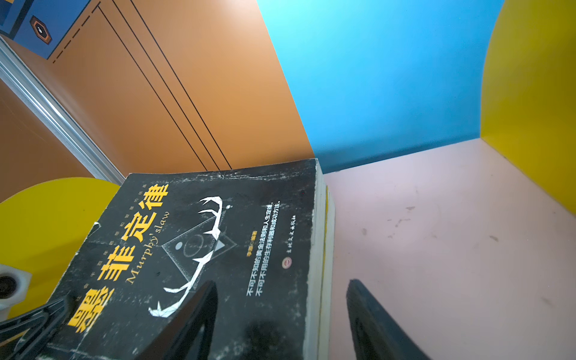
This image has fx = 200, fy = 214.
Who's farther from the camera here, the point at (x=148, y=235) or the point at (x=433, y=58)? the point at (x=433, y=58)
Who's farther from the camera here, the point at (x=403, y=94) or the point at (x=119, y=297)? the point at (x=403, y=94)
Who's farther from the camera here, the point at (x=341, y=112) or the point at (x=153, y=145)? the point at (x=153, y=145)
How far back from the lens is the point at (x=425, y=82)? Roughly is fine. 29 centimetres
